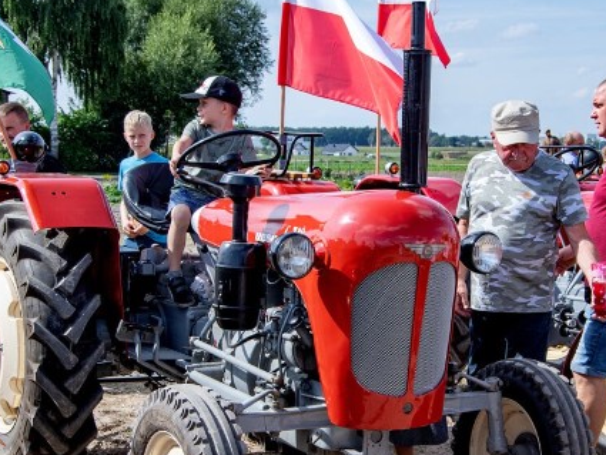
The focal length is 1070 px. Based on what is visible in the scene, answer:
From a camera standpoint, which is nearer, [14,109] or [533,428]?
[533,428]

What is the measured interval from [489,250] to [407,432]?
714 millimetres

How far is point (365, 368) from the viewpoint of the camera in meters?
3.48

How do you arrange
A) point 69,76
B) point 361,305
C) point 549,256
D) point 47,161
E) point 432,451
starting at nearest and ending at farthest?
point 361,305 < point 549,256 < point 432,451 < point 47,161 < point 69,76

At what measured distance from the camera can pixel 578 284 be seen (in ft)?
21.1

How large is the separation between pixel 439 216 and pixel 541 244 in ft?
3.15

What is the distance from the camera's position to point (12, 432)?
4.56 metres

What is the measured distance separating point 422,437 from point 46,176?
226cm

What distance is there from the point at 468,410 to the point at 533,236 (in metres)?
0.91

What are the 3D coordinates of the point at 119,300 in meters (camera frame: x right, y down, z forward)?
(-0.80, 0.32, 4.77)

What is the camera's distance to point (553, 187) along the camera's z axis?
4.36 metres

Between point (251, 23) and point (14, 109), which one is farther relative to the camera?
point (251, 23)

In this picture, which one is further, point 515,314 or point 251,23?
point 251,23

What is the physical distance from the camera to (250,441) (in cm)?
543

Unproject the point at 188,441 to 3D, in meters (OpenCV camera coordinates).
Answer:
(-0.35, 0.66, 3.32)

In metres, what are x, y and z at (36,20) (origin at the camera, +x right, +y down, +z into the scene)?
(-8.28, -6.44, 34.97)

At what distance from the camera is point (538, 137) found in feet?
14.2

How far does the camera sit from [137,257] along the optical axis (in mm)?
5103

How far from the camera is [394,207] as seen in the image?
3530 millimetres

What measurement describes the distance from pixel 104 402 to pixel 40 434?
6.42ft

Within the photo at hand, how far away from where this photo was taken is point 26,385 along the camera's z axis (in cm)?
439

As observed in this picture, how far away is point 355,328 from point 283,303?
16.8 inches

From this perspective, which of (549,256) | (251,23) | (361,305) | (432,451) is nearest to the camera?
(361,305)
